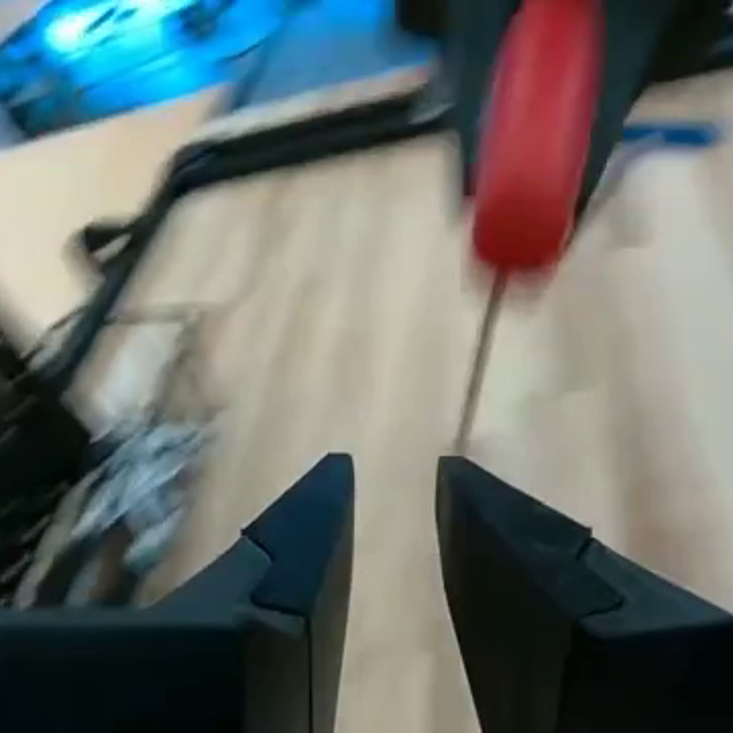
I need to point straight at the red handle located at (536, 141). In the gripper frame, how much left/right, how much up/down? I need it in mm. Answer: It's 26mm to the right and 54mm up.
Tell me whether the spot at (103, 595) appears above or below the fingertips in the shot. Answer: In the shot, the spot at (103, 595) is below the fingertips.
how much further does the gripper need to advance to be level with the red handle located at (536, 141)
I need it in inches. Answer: About 1in, forward only.
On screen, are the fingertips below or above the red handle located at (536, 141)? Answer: The fingertips appear below the red handle located at (536, 141) in the image.
